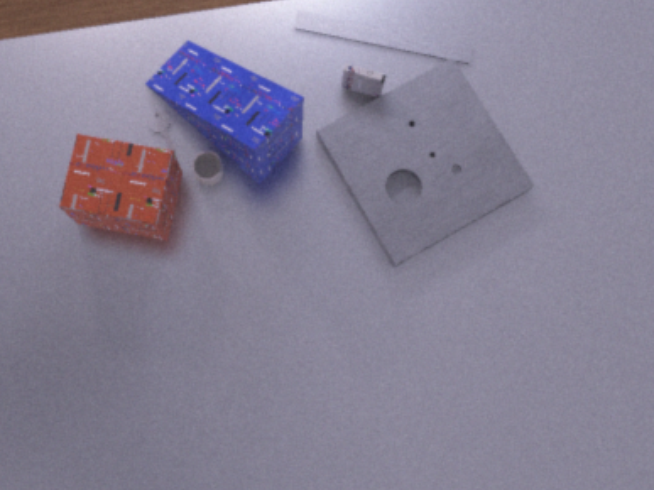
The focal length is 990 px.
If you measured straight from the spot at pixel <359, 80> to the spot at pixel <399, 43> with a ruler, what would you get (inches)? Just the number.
3
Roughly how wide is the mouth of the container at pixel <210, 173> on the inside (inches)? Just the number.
1
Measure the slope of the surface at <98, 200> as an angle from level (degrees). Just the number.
0
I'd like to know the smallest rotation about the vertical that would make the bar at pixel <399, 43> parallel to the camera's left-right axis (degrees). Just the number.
12
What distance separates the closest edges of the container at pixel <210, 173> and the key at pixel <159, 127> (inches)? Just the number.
1
